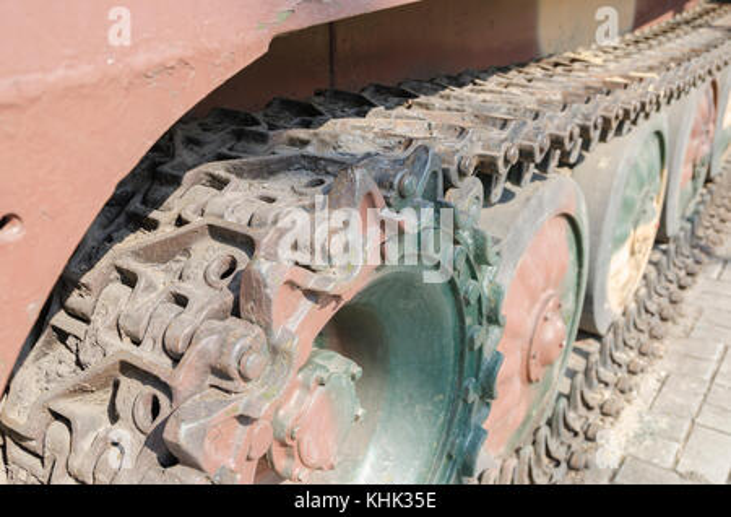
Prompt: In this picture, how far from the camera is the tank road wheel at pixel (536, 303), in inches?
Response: The tank road wheel at pixel (536, 303) sits about 99 inches away.

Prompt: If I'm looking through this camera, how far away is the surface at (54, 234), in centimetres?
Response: Maybe 148 centimetres.

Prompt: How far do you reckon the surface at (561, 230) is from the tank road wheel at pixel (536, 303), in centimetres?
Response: Roughly 20 centimetres.

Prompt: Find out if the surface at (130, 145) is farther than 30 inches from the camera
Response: Yes

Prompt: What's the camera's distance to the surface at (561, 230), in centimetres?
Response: It's roughly 259 centimetres from the lens.

